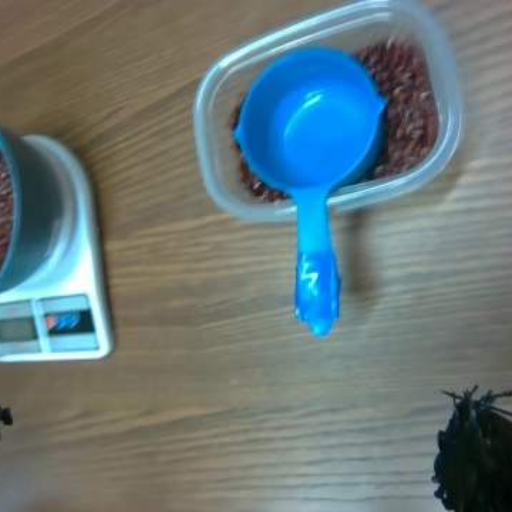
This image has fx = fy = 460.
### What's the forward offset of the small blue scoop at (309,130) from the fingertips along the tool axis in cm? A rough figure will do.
25

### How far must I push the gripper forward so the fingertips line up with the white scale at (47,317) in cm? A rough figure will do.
31

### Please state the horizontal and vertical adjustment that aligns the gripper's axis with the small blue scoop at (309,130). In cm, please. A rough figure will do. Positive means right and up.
6, 2

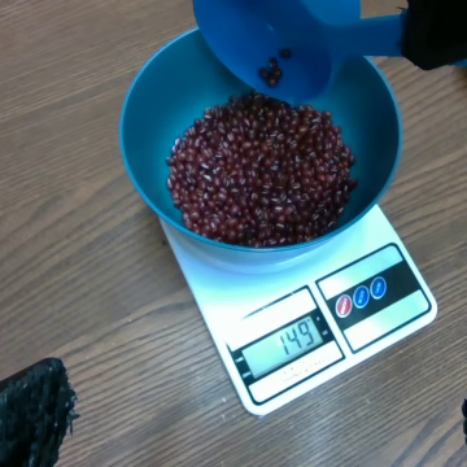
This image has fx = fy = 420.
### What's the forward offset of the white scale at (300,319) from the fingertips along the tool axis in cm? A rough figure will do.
16

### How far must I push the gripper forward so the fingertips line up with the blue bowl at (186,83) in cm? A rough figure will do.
24

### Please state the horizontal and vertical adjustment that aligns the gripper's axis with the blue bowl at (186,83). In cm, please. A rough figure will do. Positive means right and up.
-6, 4

